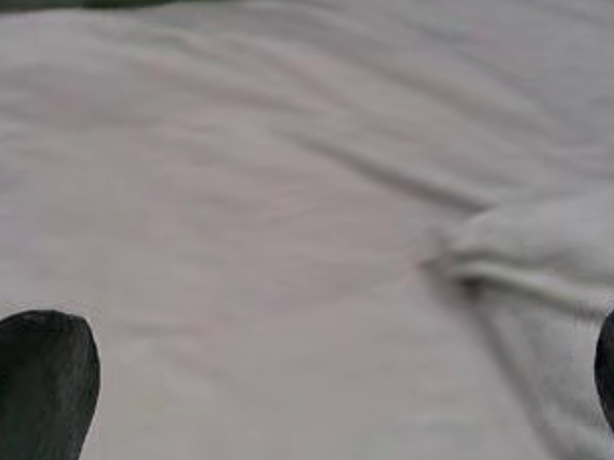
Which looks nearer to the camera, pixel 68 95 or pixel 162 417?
pixel 162 417

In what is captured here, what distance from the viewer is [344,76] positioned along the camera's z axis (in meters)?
0.877

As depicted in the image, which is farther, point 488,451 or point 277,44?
point 277,44

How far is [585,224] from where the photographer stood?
0.531 metres

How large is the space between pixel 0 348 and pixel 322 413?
16.64 inches

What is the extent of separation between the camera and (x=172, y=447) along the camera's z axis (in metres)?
0.476

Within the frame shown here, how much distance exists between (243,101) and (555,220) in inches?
16.07

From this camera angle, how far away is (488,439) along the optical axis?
1.513ft

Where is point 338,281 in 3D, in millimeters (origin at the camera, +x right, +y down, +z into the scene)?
(23, 39, 599)

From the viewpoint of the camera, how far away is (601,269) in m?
0.496

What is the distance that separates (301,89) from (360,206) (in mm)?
227

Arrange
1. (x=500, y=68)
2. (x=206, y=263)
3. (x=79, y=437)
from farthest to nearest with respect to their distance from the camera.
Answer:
(x=500, y=68)
(x=206, y=263)
(x=79, y=437)

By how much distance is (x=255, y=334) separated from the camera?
1.822 feet

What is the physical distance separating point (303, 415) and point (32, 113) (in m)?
0.536

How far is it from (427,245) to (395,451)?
0.664ft

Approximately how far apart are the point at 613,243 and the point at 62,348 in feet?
1.548

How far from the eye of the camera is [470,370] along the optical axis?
0.507 meters

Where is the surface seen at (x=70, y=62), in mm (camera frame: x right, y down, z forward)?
(-279, -197, 953)

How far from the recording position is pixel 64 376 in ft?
0.302

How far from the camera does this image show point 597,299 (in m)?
0.483

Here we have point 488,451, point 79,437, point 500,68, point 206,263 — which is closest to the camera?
point 79,437

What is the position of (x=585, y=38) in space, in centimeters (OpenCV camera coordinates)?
(30.6, -21.0, 90.0)
